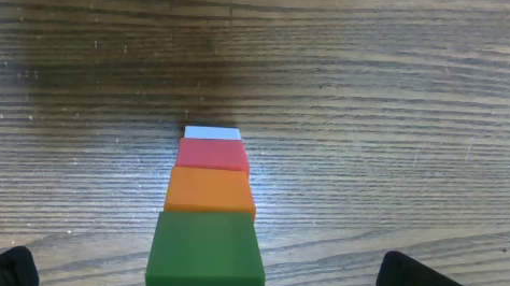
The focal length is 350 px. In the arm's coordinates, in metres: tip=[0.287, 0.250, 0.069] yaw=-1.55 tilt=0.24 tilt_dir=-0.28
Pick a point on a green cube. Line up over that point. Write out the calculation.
Green cube: at (206, 270)
Going straight down, the gripper lands at: (208, 264)
Offset right in the picture ≈ 0.000 m
Offset up in the picture ≈ 0.011 m
Picture right, in the arm's axes = (cos(yaw), sin(yaw)) = (cos(-1.55), sin(-1.55)) = (0.021, -1.000)
Picture up, in the arm's axes = (-sin(yaw), cos(yaw)) = (1.000, 0.021)
Move = offset right * picture right + offset up * picture up = 0.000 * (0.021, -1.000) + 0.011 * (1.000, 0.021) = (0.011, 0.000) m
Goal = tip + move = (0.287, 0.250) + (0.011, 0.000) = (0.298, 0.250) m
Distance to move = sqrt(0.011^2 + 0.000^2) = 0.011 m
Lined up already (within 0.02 m)? 0.011 < 0.02, so yes
